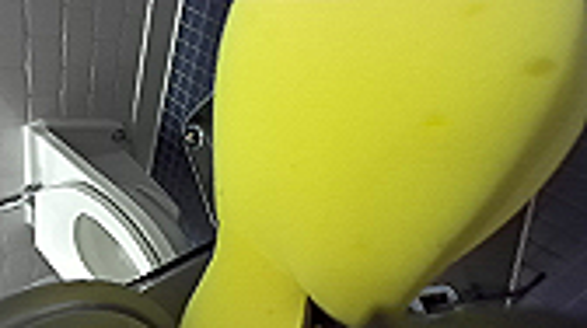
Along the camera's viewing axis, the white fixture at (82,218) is 814 mm out.
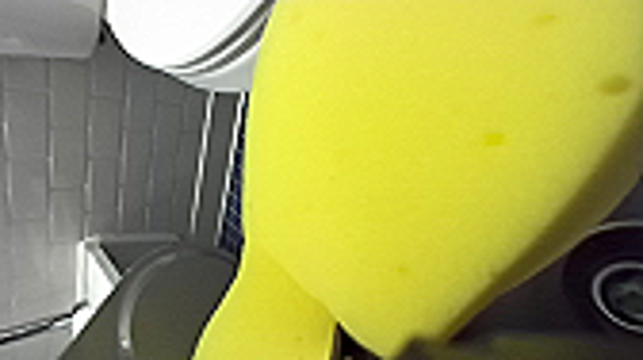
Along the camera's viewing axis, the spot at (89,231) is 883 mm out.
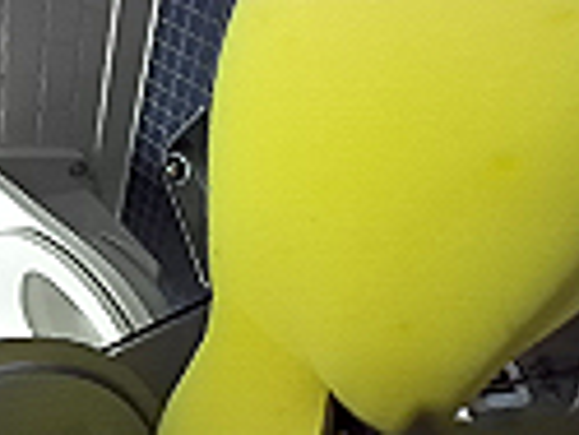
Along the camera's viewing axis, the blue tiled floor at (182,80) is 1042 mm out.
